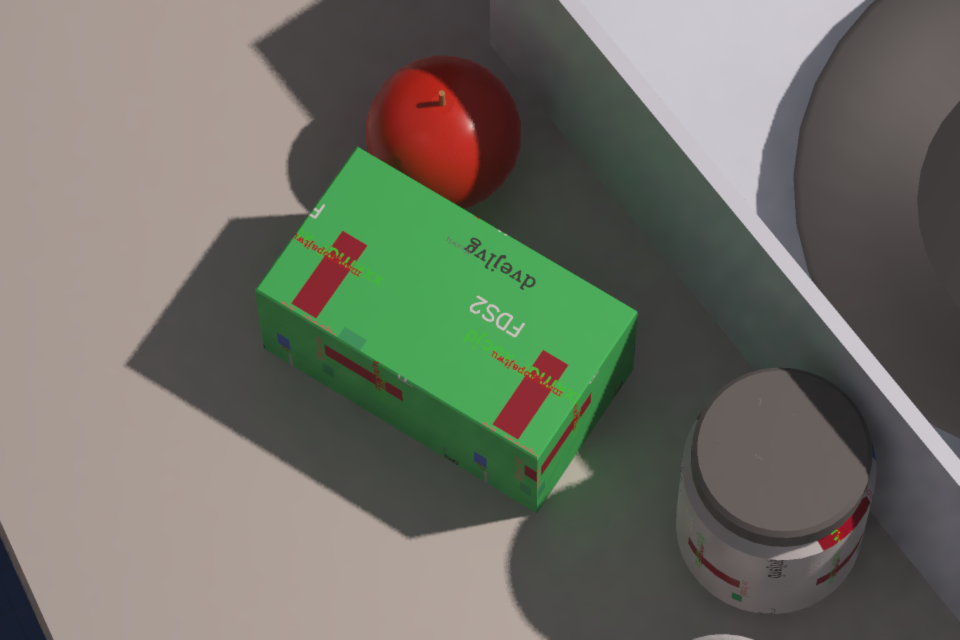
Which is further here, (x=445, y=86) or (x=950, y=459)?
(x=445, y=86)

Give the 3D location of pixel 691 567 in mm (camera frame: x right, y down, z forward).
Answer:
(84, 99, 1630)

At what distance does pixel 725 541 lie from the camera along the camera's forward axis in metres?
1.567

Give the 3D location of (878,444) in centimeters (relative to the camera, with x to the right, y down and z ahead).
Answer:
(15.4, 4.8, 158.5)

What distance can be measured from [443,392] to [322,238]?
0.081 meters

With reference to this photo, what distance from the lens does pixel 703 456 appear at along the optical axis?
1.559 m

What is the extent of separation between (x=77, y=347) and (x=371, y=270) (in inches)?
5.49

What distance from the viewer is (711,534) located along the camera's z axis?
5.154 ft

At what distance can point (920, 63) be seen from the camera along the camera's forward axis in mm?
1708

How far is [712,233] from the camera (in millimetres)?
1610

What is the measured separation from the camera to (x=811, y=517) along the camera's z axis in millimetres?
1550

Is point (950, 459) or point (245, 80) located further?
point (245, 80)

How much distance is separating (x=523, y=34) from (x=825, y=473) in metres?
0.240

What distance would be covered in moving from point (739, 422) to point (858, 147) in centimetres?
17.8

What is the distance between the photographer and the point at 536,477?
5.283 feet

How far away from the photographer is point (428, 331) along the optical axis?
1.610 meters
